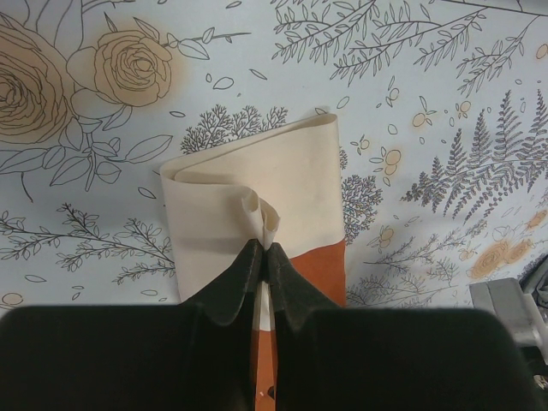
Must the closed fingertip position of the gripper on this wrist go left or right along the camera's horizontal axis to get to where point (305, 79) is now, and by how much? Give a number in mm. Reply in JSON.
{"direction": "right", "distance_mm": 18}

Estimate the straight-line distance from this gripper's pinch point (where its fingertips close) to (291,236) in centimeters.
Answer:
3.8

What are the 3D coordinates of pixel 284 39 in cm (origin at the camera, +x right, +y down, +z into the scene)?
(0.7, -6.8, 13.5)

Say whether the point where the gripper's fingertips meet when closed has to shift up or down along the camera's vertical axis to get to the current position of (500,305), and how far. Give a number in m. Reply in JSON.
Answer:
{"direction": "down", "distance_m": 0.031}

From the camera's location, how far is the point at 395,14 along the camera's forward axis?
0.482ft

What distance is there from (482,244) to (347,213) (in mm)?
166

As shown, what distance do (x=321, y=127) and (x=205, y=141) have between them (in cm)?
5.6

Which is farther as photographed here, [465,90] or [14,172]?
[465,90]

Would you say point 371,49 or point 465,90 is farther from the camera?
point 465,90

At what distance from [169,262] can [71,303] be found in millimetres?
52

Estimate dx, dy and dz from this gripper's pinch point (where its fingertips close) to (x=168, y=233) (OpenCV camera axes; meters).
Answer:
(-0.046, -0.006, 0.012)

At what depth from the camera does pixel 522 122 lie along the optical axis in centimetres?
22.1

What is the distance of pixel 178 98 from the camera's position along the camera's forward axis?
131 millimetres

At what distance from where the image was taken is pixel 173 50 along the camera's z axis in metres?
0.121

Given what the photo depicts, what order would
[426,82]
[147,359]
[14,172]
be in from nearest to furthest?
[147,359] < [14,172] < [426,82]

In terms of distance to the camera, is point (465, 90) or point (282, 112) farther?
point (465, 90)

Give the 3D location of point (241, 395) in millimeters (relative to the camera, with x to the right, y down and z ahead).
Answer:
(-5, 38, 67)

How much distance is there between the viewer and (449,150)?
0.680 feet

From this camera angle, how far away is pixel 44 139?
0.395 ft

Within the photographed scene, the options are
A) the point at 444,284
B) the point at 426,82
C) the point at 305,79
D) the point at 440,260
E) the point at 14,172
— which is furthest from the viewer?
the point at 444,284

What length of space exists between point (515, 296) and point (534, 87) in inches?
5.26

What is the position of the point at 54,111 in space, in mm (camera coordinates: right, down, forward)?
(-75, -34, 117)

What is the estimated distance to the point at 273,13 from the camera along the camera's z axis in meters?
0.128

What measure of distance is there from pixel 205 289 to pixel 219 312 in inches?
0.74

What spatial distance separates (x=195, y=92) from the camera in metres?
0.132

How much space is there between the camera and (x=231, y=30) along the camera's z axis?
0.125 meters

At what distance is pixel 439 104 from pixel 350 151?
0.059 meters
